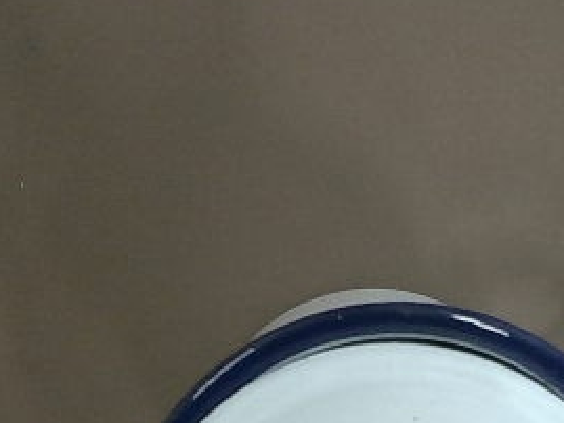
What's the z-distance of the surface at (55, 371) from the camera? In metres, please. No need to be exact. 0.29 metres
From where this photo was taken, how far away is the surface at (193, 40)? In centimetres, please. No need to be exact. 29 centimetres
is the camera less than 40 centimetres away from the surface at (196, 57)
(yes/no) yes
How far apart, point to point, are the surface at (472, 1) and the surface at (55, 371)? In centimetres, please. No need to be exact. 16 centimetres
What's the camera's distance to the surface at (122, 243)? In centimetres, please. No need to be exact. 29 centimetres
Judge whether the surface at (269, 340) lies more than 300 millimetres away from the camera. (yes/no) no
